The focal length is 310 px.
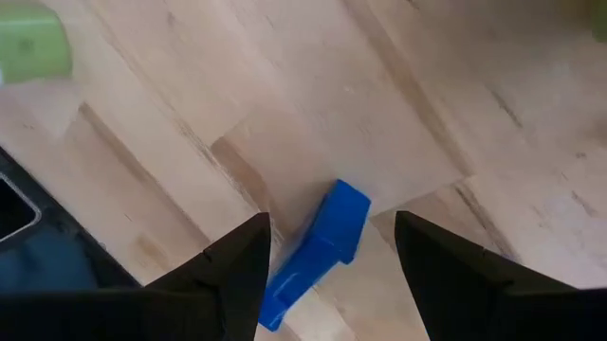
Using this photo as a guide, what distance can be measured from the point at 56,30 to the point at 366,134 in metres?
0.140

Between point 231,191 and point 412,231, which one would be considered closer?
point 412,231

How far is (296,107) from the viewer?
0.115 m

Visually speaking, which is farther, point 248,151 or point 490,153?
point 248,151

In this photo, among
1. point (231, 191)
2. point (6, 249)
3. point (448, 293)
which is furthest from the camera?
point (6, 249)

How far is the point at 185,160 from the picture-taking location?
0.147 m

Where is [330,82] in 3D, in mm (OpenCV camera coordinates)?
(7, -30, 106)

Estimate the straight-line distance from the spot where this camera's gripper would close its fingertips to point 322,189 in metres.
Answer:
0.022

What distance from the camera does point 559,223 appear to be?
4.04 inches

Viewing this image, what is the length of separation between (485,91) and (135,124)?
5.80 inches

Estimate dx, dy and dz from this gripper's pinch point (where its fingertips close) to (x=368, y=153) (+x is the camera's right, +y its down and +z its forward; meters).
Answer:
(0.011, -0.025, 0.005)

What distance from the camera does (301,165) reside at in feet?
0.414

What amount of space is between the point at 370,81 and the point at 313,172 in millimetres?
43

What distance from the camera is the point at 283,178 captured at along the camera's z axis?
0.132 meters

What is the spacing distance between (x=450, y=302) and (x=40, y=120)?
0.216m

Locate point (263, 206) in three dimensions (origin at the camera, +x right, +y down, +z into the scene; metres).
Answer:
(-0.021, 0.017, 0.144)

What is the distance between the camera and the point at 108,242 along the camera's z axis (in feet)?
0.679

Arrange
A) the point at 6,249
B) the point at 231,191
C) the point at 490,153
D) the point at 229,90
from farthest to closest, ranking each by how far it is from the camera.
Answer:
1. the point at 6,249
2. the point at 231,191
3. the point at 229,90
4. the point at 490,153

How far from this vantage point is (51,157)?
0.183 meters

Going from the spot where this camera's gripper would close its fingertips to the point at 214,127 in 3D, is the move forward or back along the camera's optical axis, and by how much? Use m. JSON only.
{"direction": "forward", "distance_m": 0.023}

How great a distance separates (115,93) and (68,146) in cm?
6.0

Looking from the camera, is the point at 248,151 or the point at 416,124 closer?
the point at 416,124

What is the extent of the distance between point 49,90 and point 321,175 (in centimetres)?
14.8

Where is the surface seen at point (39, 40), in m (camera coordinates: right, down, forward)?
(-0.112, -0.054, 0.126)

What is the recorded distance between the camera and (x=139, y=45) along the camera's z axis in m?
0.125

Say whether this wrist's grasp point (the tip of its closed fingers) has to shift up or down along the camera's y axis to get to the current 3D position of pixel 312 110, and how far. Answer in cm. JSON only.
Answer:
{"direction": "up", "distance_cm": 4.1}

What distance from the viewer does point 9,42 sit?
11.7 cm
